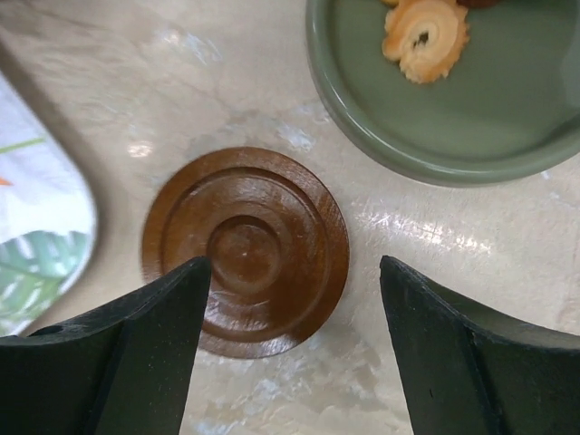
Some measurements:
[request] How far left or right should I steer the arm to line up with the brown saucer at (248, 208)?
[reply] Left 0.024 meters.
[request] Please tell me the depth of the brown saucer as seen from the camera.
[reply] Roughly 0.186 meters.
